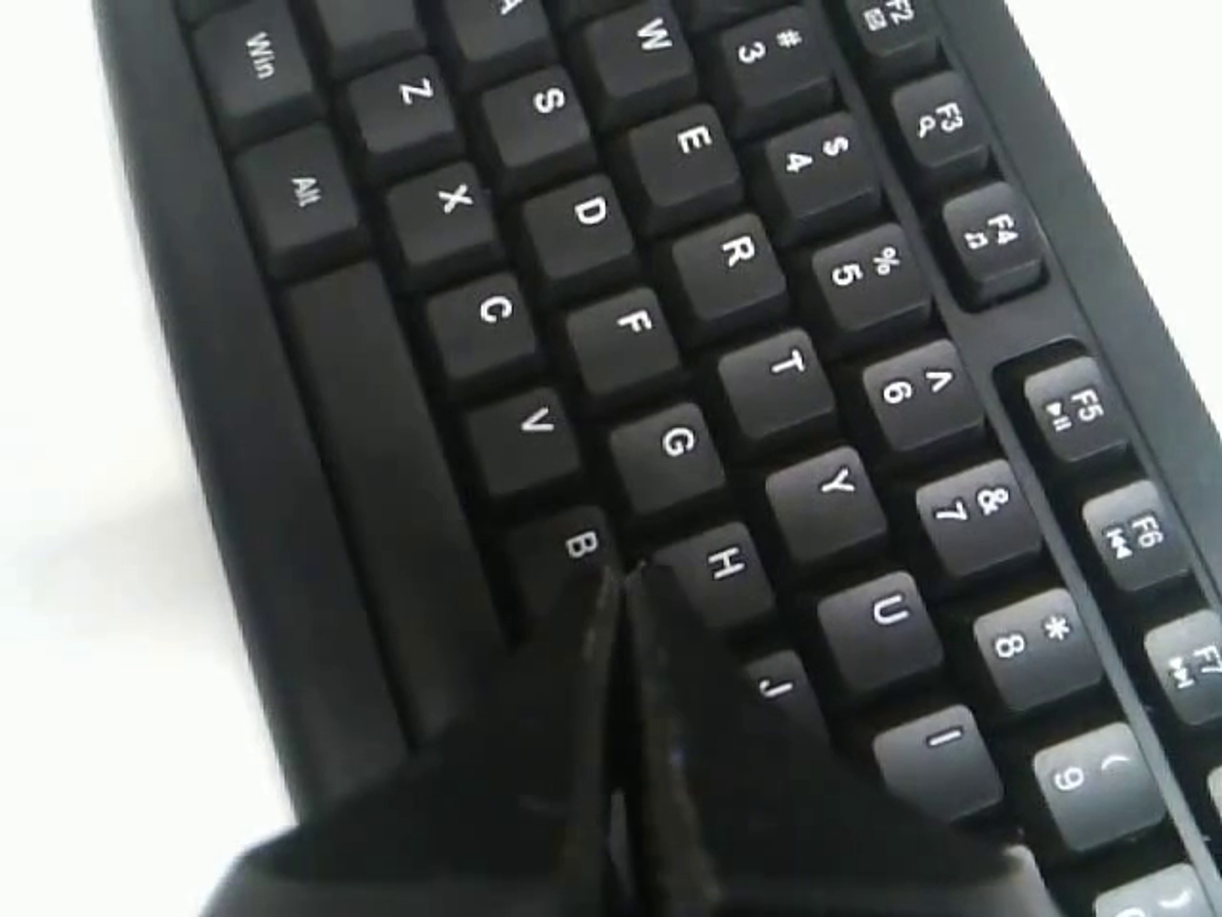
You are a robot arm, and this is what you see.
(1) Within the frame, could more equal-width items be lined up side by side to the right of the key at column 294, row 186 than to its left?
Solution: yes
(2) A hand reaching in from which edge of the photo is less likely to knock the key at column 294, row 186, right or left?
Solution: right
